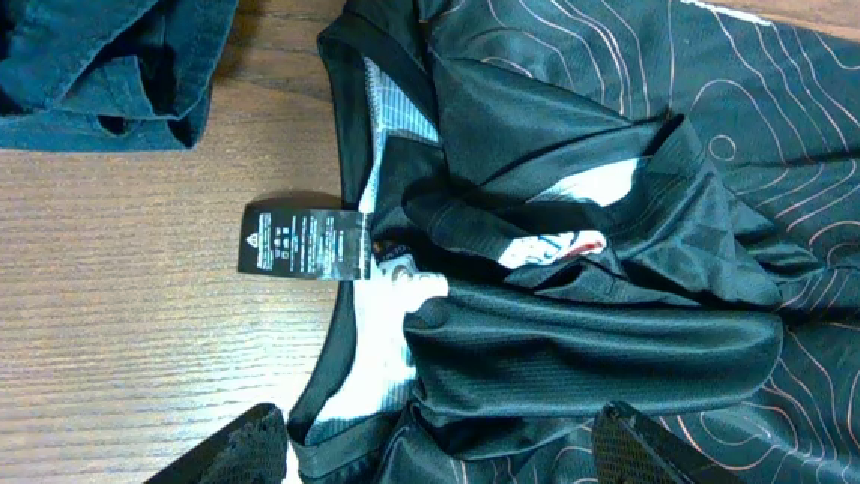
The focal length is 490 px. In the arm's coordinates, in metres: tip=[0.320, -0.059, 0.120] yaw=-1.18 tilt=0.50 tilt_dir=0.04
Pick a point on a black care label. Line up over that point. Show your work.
Black care label: pixel (302, 244)
Where the gripper would land: (387, 332)
Offset right in the picture ≈ -0.036 m
Offset up in the picture ≈ 0.039 m
Picture right, in the arm's axes = (cos(yaw), sin(yaw)) = (cos(-1.18), sin(-1.18)) = (0.381, -0.925)
Picture up, in the arm's axes = (-sin(yaw), cos(yaw)) = (0.925, 0.381)
Move = offset right × picture right + offset up × picture up = -0.036 × (0.381, -0.925) + 0.039 × (0.925, 0.381) = (0.022, 0.048) m
Goal = tip + move = (0.320, -0.059) + (0.022, 0.048) = (0.342, -0.011) m
Length of the move = √(0.022² + 0.048²) = 0.053 m
Lined up before moving (within 0.02 m)? 0.053 ≥ 0.02, so no
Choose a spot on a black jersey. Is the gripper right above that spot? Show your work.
Black jersey: pixel (696, 292)
Where the gripper would land: (387, 332)
Offset right in the picture ≈ 0.156 m
Offset up in the picture ≈ 0.018 m
Picture right, in the arm's axes = (cos(yaw), sin(yaw)) = (cos(-1.18), sin(-1.18)) = (0.381, -0.925)
Picture up, in the arm's axes = (-sin(yaw), cos(yaw)) = (0.925, 0.381)
Move = offset right × picture right + offset up × picture up = 0.156 × (0.381, -0.925) + 0.018 × (0.925, 0.381) = (0.076, -0.137) m
Goal = tip + move = (0.320, -0.059) + (0.076, -0.137) = (0.396, -0.196) m
Length of the move = √(0.076² + (-0.137)²) = 0.157 m
Lined up (within 0.02 m)? 0.157 ≥ 0.02, so no
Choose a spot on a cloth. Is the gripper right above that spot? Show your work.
Cloth: pixel (87, 57)
Where the gripper would land: (387, 332)
Offset right in the picture ≈ -0.091 m
Offset up in the picture ≈ 0.088 m
Picture right, in the arm's axes = (cos(yaw), sin(yaw)) = (cos(-1.18), sin(-1.18)) = (0.381, -0.925)
Picture up, in the arm's axes = (-sin(yaw), cos(yaw)) = (0.925, 0.381)
Move = offset right × picture right + offset up × picture up = -0.091 × (0.381, -0.925) + 0.088 × (0.925, 0.381) = (0.047, 0.118) m
Goal = tip + move = (0.320, -0.059) + (0.047, 0.118) = (0.367, 0.059) m
Length of the move = √(0.047² + 0.118²) = 0.127 m
Lined up (within 0.02 m)? 0.127 ≥ 0.02, so no
